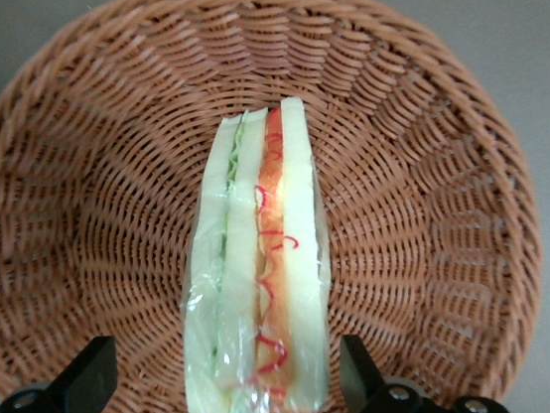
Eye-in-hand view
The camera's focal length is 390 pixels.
The Euclidean distance from the basket at (426,224) to the sandwich at (257,284) measures 12.9 centimeters.
In camera coordinates, the basket at (426,224) has a depth of 22.5 centimeters.
Between the spot at pixel (264,350) and the spot at pixel (142,187), the one closer to the camera is the spot at pixel (264,350).
Relative to the camera, the sandwich at (257,284) sits at a depth of 14.1 centimeters.
The z-distance from the camera to the spot at pixel (115,144) is 22.9 centimeters.
Measured from the camera, the farther of the spot at pixel (351,2) and the spot at pixel (149,281) is the spot at pixel (149,281).
The spot at pixel (535,172) sits 23.5 centimeters from the camera.
The depth of the spot at pixel (520,6) is 22.5 centimeters.
